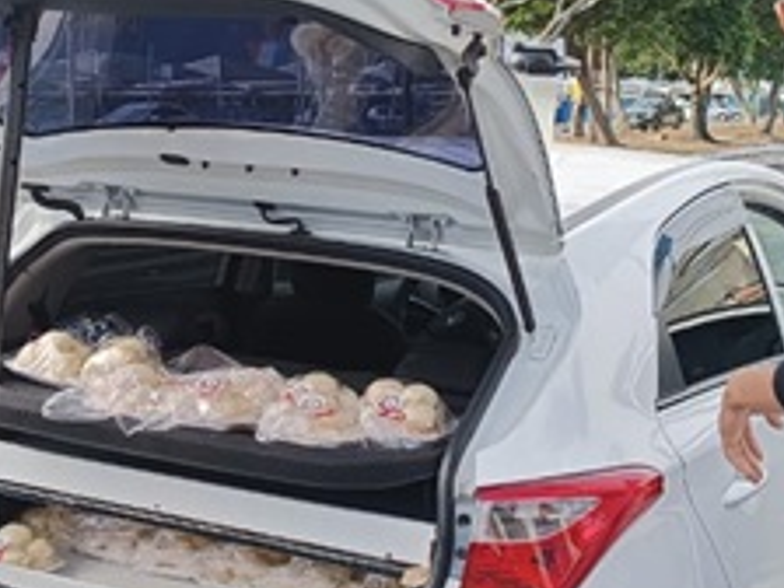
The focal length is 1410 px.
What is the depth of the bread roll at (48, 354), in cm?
291.6
